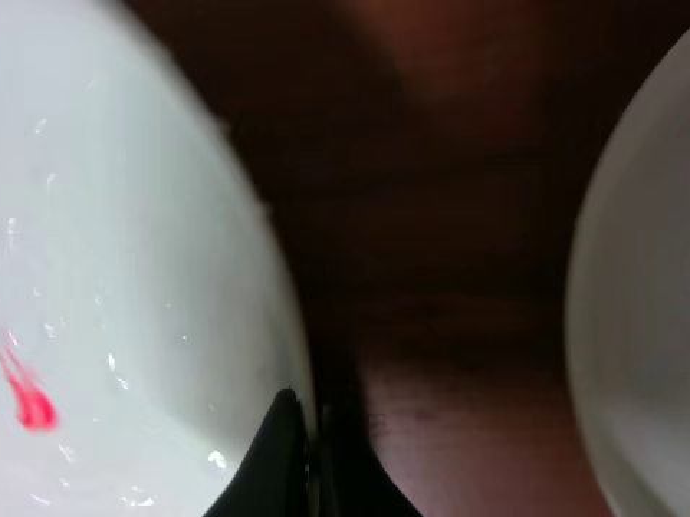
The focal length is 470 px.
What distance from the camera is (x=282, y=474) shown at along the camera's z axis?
0.062 meters

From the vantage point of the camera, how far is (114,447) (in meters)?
0.139

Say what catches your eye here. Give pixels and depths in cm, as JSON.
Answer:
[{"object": "smeared plate", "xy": [56, 259], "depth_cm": 13.8}]

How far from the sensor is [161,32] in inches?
5.57

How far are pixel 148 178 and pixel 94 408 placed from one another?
0.246 feet

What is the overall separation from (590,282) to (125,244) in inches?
5.14

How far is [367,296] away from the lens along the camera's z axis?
137 mm

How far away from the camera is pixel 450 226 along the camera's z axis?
13.5cm

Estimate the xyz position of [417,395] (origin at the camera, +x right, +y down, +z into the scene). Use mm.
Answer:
(20, 39, 137)

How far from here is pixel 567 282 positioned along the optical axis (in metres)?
0.131

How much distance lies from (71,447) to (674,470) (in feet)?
0.566

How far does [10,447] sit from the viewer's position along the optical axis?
145 millimetres

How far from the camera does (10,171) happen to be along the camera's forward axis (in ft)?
0.442

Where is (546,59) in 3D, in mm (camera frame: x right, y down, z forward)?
(54, -54, 132)

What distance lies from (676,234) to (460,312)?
57 mm
